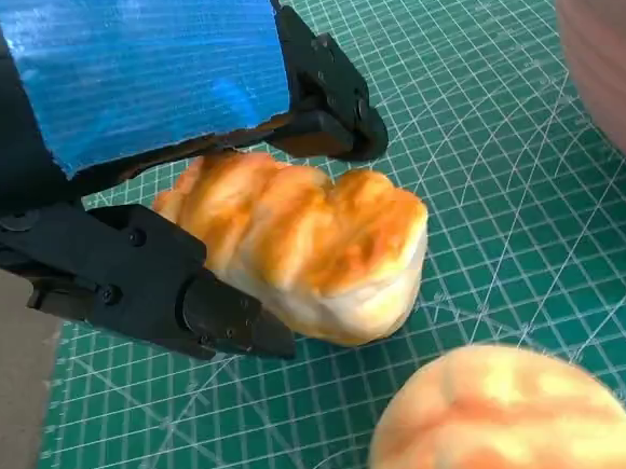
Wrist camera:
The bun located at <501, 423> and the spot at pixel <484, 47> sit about 20.4 centimetres from each other.
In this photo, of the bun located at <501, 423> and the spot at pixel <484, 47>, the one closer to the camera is the bun located at <501, 423>.
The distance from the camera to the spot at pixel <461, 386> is 10.3 centimetres.
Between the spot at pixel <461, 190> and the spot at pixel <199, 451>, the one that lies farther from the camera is the spot at pixel <461, 190>.
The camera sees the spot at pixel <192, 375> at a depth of 16.7 centimetres.
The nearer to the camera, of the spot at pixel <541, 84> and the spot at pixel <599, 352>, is the spot at pixel <599, 352>.
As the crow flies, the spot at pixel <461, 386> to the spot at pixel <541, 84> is 16.7 centimetres.
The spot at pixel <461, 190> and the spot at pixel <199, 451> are 14.8 centimetres apart.
